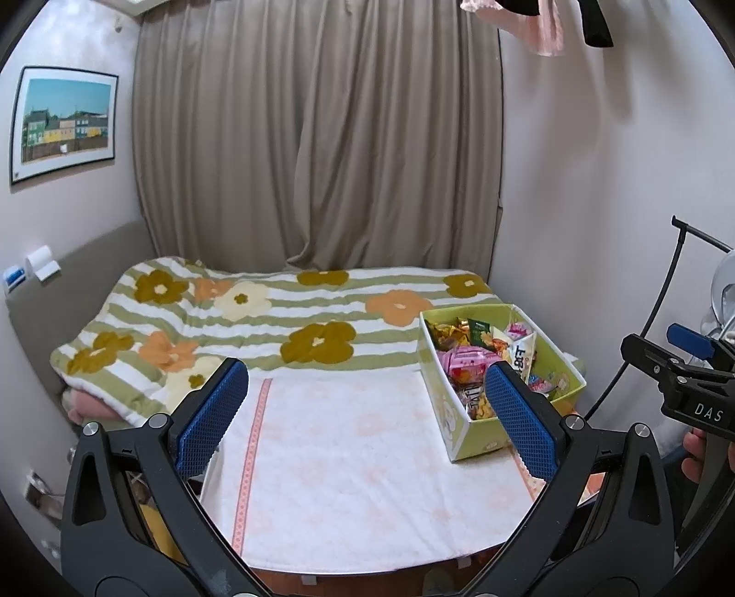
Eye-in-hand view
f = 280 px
I want to know how far point (x=142, y=362) is from the camera. Report lengths in m. Answer in a sentence.
Along the camera's viewing axis, point (x=142, y=362) is 0.695 m out.
So how far away from us is the green-striped flowered quilt at (x=257, y=321) in this picture? Report lengths in m. Answer in a sentence.
From the lens, the green-striped flowered quilt at (x=257, y=321) is about 1.099 m away.
I want to know how far point (x=171, y=309) is from the camera. Report lengths in m. Answer in a sentence.
Point (x=171, y=309) is at a depth of 1.037 m.
Is point (x=567, y=380) less than 0.7 m away from where the picture was taken? Write 1 for yes and 0 for no.
1
Need the farther of point (x=404, y=388) and point (x=213, y=318) from the camera. Answer in a sentence.
Between point (x=404, y=388) and point (x=213, y=318), the one lying at greater depth is point (x=213, y=318).
How much further away from here is point (x=286, y=226) than point (x=268, y=293)? Report lengths in m. Answer in a sentence.
The distance from the camera to point (x=286, y=226) exceeds that to point (x=268, y=293) by 0.285 m.
what's the real distance the green-striped flowered quilt at (x=257, y=321) to point (x=404, y=388)
Report lengths in m. Answer in a sentence.
The estimated distance from point (x=404, y=388) to the green-striped flowered quilt at (x=257, y=321) is 0.754 m.
